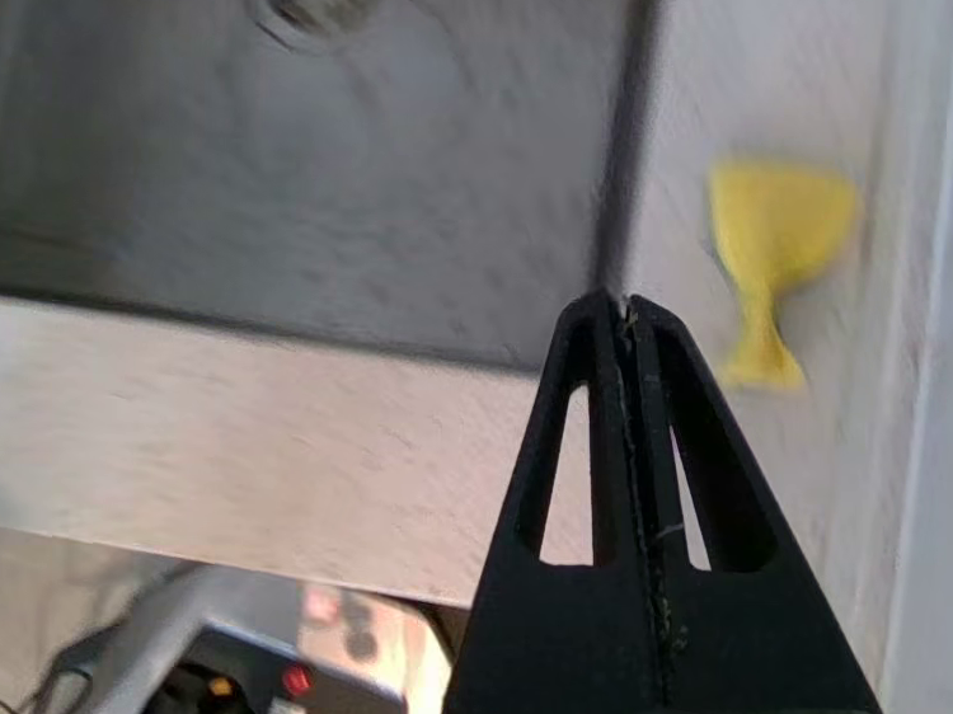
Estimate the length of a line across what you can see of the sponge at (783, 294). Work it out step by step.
True size ≈ 10.4 cm
Edge pixels: (783, 159), (783, 390)
Apparent size = 390 − 159 = 231 px
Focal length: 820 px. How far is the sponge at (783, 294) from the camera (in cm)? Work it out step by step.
Depth = focal length × true size ÷ apparent size = 820 × 10.4 ÷ 231 = 36.9 cm
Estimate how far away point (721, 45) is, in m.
0.374
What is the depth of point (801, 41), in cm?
37.1
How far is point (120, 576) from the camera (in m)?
1.325
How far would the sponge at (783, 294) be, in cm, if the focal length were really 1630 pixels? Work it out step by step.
Depth = focal length × true size ÷ apparent size = 1630 × 10.4 ÷ 231 = 73.4 cm
